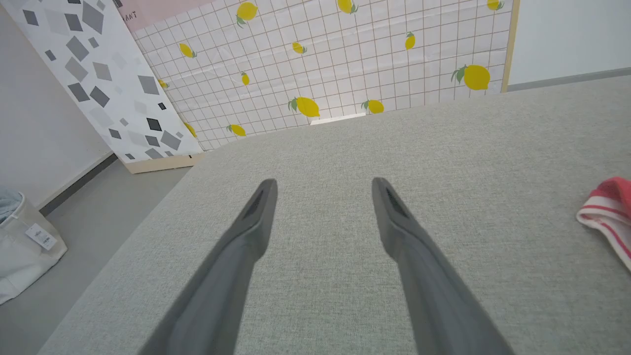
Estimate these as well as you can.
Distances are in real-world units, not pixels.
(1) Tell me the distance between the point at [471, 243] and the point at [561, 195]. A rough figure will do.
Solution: 4 in
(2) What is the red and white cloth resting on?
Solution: The grey table surface
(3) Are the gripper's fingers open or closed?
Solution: Open
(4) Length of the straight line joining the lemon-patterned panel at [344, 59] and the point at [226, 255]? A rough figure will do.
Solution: 35 in
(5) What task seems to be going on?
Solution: The gripper seems to be about to handle a red and white cloth on the table.
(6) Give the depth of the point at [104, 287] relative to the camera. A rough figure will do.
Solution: 11 in
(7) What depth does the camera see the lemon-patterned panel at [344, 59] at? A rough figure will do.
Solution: 33 in
